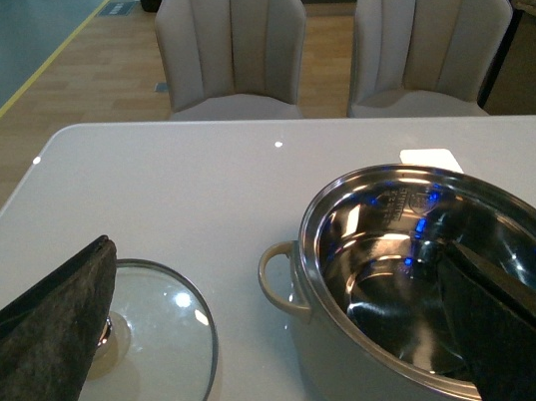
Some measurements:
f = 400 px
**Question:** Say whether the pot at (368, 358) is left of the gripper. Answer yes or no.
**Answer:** no

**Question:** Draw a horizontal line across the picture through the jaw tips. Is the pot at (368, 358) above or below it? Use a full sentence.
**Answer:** In the picture, the pot at (368, 358) is below the jaw tips.

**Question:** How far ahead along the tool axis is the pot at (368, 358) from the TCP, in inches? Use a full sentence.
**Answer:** Looking down the gripper's axis, the fingertips are behind the pot at (368, 358) by 3.7 in.

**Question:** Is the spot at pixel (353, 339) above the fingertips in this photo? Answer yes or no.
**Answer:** No.

